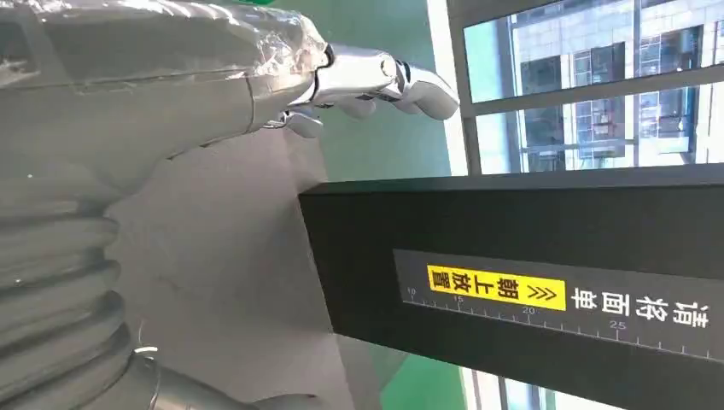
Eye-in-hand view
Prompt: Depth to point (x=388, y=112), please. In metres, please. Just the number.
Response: 0.373

